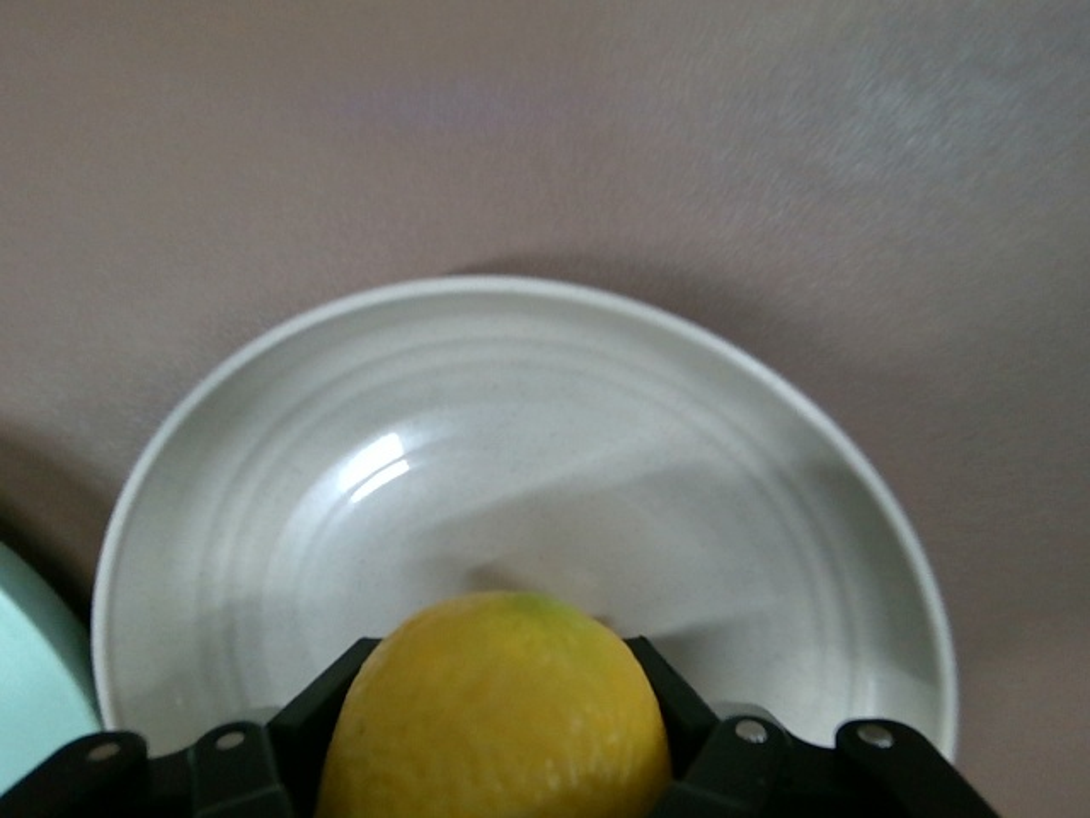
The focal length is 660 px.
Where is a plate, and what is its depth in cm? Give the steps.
Location: (510, 426)
Edges: (112, 513), (907, 520)
Span in pixels = √((907 - 112)² + (520 - 513)²) = 795 px
Physical span ≈ 17.4 cm
Distance = focal length × physical span / span in pixels = 660 × 17.4 / 795 = 14.4 cm
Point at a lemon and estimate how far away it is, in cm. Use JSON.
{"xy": [496, 708], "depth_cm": 10.3}
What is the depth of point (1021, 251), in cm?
14.0
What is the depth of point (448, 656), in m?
0.112
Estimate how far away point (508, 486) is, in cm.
15.8
